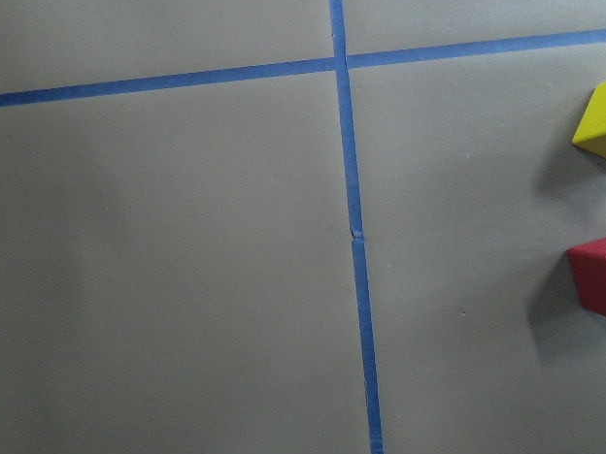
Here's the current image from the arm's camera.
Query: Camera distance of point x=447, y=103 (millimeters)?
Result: 347
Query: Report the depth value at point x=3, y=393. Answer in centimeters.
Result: 36.4
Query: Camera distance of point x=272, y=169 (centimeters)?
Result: 35.2
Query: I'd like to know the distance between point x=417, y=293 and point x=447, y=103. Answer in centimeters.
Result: 14.9
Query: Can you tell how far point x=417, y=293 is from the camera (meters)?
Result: 0.353
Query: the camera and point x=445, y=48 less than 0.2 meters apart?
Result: No.
